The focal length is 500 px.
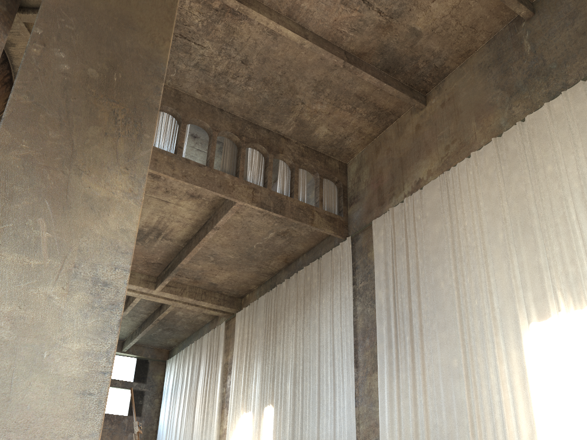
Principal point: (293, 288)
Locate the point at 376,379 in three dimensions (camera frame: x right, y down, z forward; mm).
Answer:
(2045, 2260, 12437)

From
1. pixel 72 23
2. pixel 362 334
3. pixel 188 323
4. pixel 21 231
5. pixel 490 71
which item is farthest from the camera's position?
pixel 188 323

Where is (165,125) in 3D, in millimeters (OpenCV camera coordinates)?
(-3381, -4321, 13355)

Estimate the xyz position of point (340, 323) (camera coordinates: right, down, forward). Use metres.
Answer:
(1.30, 1.00, 14.02)

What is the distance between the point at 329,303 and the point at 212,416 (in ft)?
28.0

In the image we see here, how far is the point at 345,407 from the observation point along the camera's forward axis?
42.5ft

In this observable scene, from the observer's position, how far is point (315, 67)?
1273cm

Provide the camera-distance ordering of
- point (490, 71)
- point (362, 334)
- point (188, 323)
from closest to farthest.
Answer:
point (490, 71) < point (362, 334) < point (188, 323)

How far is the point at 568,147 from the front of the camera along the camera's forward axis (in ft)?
30.0

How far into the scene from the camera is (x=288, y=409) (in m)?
15.4

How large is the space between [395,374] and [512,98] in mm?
6530

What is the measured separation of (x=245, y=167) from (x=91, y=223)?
1094 cm

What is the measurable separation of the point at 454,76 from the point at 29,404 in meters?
12.6

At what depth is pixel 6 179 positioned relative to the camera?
11.7ft

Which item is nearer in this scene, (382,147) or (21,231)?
(21,231)

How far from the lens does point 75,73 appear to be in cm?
415

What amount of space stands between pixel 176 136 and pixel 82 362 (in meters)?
11.1

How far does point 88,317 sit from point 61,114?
5.50 ft

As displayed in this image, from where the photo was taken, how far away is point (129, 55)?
4510 mm

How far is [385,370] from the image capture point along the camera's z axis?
12.0 meters

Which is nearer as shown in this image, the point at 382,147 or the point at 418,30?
the point at 418,30

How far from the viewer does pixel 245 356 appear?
18.9 m
